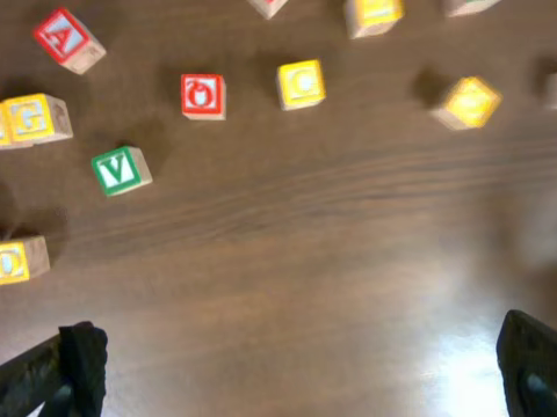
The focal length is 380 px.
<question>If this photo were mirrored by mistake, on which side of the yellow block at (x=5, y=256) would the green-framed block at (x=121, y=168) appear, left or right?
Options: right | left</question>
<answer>left</answer>
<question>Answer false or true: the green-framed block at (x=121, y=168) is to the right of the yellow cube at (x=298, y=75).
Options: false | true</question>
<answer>false</answer>
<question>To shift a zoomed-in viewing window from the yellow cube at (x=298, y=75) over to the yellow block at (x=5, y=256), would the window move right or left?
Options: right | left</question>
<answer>left</answer>
